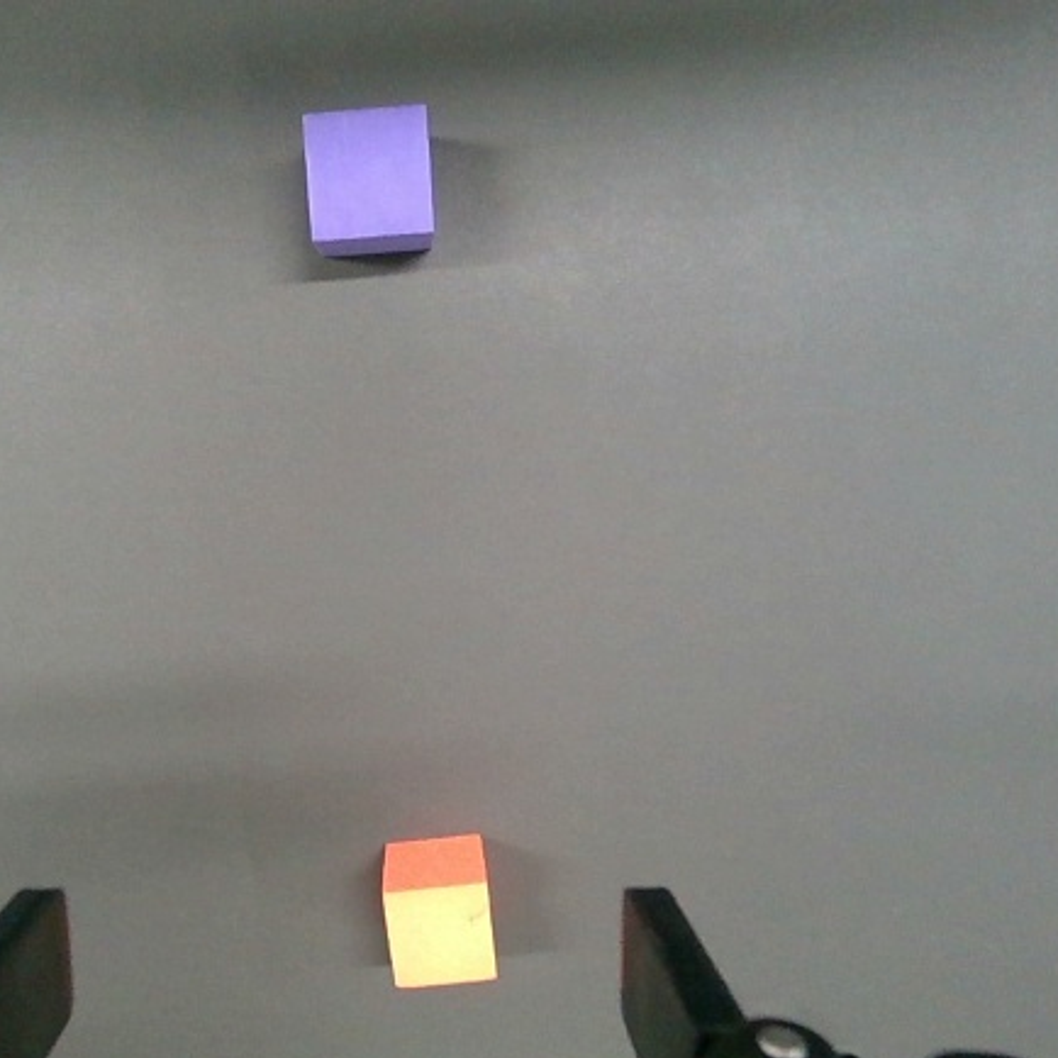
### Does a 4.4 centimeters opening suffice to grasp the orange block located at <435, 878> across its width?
no

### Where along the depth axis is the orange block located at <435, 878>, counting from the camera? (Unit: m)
Roughly 0.555 meters.

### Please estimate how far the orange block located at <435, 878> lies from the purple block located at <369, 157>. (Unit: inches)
Roughly 15.5 inches.

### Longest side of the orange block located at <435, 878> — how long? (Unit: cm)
Around 8.5 centimeters, longest side.

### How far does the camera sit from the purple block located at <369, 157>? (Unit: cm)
The depth is 45.8 centimeters.

